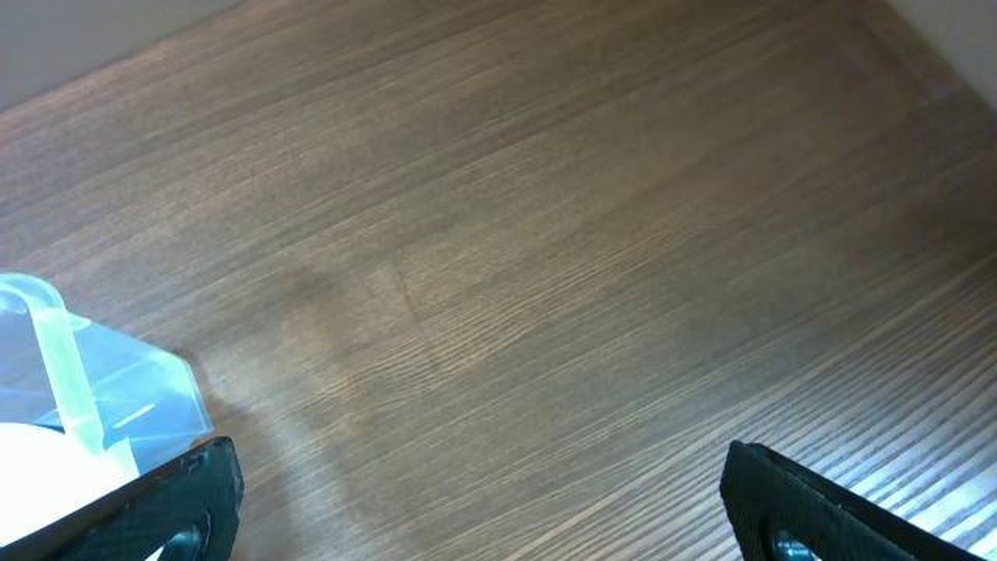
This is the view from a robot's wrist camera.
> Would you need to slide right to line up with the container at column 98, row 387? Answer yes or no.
No
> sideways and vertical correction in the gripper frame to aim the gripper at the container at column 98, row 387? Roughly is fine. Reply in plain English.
It's 20 cm to the left and 9 cm down in the gripper's frame.
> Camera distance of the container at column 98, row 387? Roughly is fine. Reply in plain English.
Looks like 26 cm.
